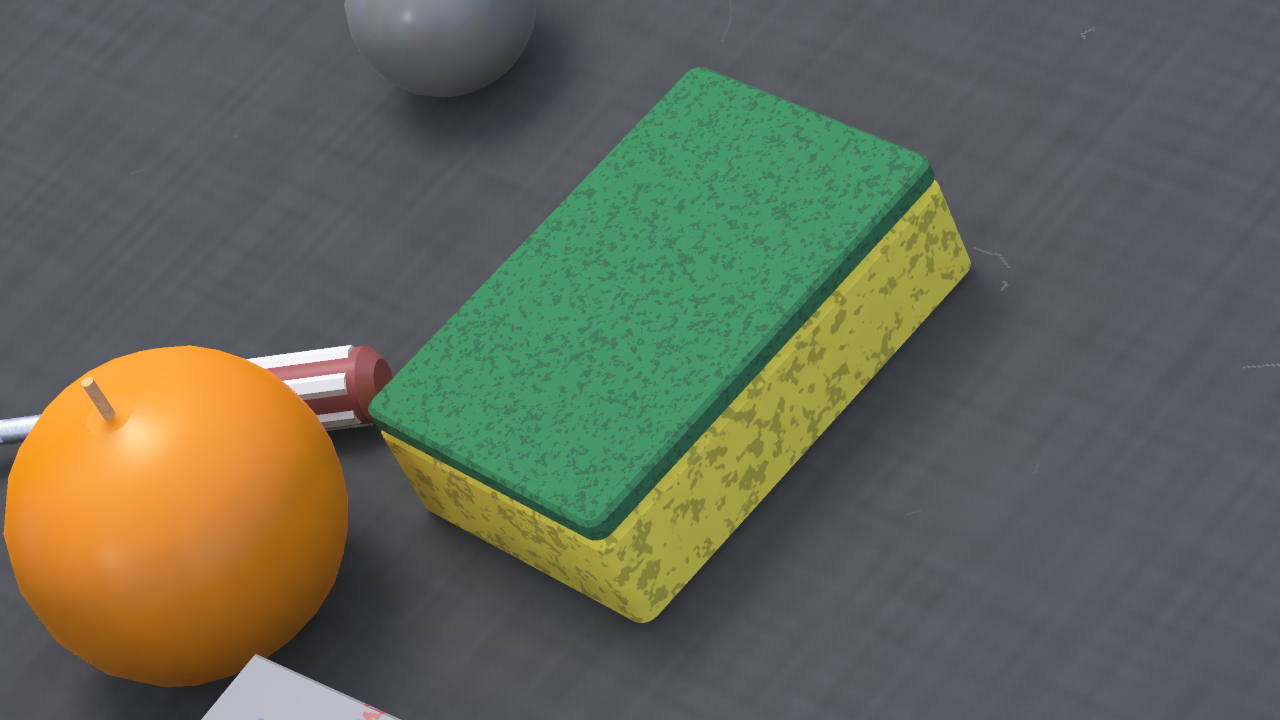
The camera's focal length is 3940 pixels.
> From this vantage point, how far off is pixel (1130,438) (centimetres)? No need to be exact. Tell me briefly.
The depth is 75 centimeters.
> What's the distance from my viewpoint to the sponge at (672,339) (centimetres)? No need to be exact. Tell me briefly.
77 centimeters or so.
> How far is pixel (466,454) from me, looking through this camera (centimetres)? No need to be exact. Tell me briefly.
76 centimeters or so.
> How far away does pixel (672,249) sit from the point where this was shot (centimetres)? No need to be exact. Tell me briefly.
Roughly 78 centimeters from the viewpoint.
